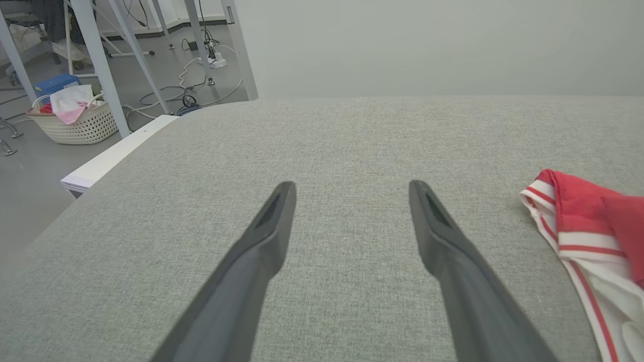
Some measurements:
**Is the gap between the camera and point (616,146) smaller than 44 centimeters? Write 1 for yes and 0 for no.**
1

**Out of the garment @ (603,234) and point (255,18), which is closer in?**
garment @ (603,234)

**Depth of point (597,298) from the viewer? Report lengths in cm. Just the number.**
15.5

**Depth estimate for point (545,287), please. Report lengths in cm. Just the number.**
16.7

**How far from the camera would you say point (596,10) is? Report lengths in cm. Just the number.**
46.1

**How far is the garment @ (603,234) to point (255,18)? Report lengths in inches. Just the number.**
26.4

